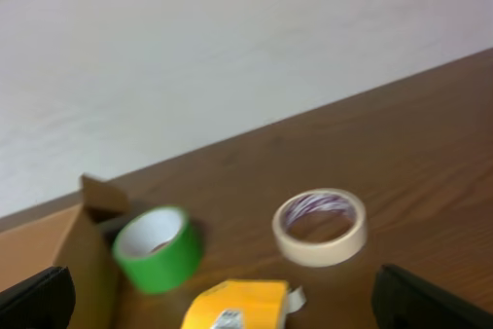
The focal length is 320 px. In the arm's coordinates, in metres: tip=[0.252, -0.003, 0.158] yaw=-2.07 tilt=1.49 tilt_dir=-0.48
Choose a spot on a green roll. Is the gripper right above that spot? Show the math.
Green roll: at (159, 228)
Going straight down, the gripper lands: below the picture
Offset right in the picture ≈ -0.132 m
Offset up in the picture ≈ 0.247 m
Picture right, in the arm's axes = (cos(yaw), sin(yaw)) = (cos(-2.07), sin(-2.07)) = (-0.479, -0.878)
Picture up, in the arm's axes = (-sin(yaw), cos(yaw)) = (0.878, -0.479)
Move = offset right × picture right + offset up × picture up = -0.132 × (-0.479, -0.878) + 0.247 × (0.878, -0.479) = (0.280, -0.002) m
New position = tip + move = (0.252, -0.003) + (0.280, -0.002) = (0.532, -0.005) m
Length of the move = √(0.280² + (-0.002)²) = 0.280 m
Lined up (within 0.02 m)? 0.280 ≥ 0.02, so no
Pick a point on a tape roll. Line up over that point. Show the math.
Tape roll: at (331, 252)
Going straight down, the gripper lands: below the picture
Offset right in the picture ≈ 0.051 m
Offset up in the picture ≈ 0.152 m
Picture right, in the arm's axes = (cos(yaw), sin(yaw)) = (cos(-2.07), sin(-2.07)) = (-0.479, -0.878)
Picture up, in the arm's axes = (-sin(yaw), cos(yaw)) = (0.878, -0.479)
Move = offset right × picture right + offset up × picture up = 0.051 × (-0.479, -0.878) + 0.152 × (0.878, -0.479) = (0.109, -0.118) m
New position = tip + move = (0.252, -0.003) + (0.109, -0.118) = (0.361, -0.121) m
Length of the move = √(0.109² + (-0.118)²) = 0.161 m
Lined up before moving (within 0.02 m)? 0.161 ≥ 0.02, so no
